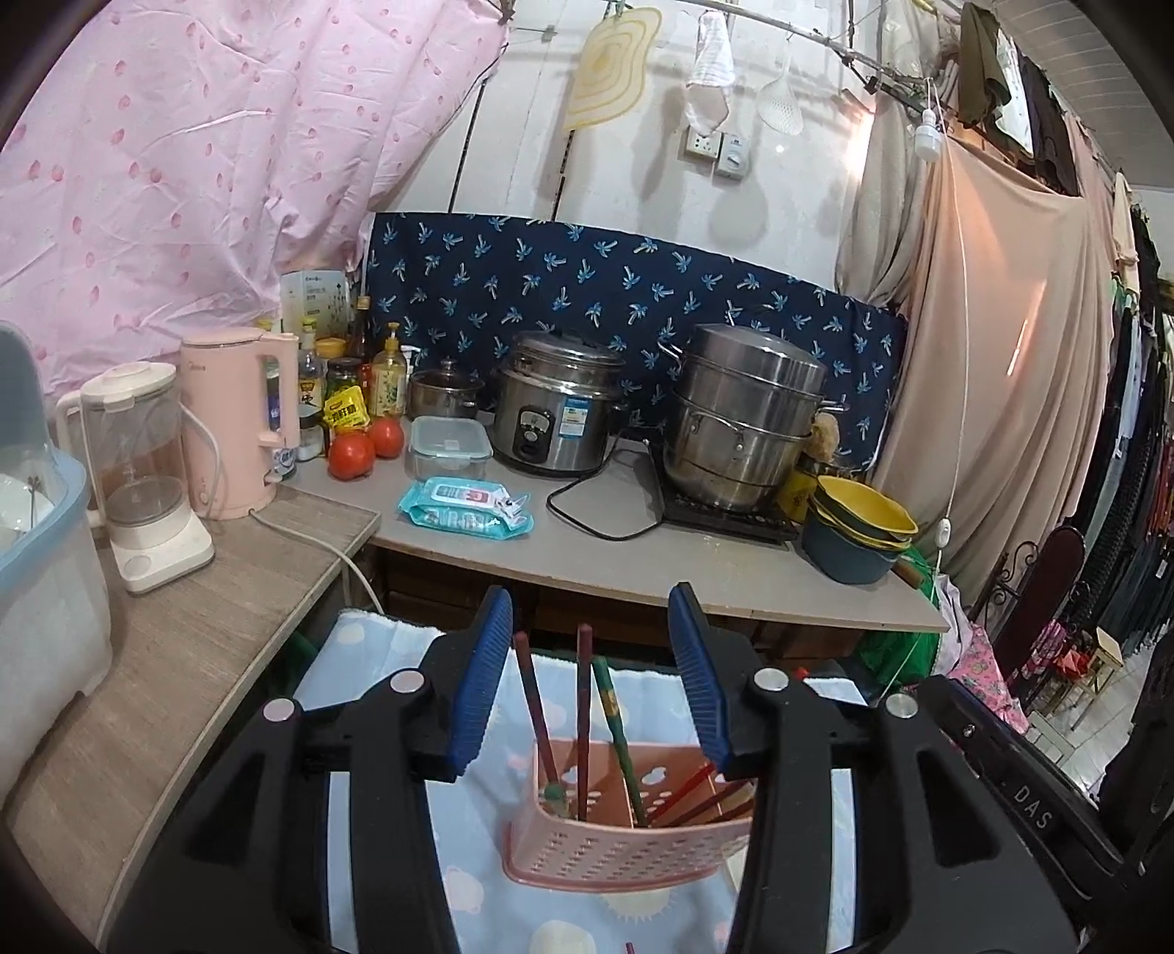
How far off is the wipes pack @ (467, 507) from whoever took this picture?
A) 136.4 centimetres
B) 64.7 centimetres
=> B)
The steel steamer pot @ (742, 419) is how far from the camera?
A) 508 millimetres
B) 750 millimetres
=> B)
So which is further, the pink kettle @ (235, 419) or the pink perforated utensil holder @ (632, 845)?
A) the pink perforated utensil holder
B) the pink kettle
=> B)
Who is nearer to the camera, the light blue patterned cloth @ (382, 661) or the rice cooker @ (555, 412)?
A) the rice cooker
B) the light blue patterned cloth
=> B)
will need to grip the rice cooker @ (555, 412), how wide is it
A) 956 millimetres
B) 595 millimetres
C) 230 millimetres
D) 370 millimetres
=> C)
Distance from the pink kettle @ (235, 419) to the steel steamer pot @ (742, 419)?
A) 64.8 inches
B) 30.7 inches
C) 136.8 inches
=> B)
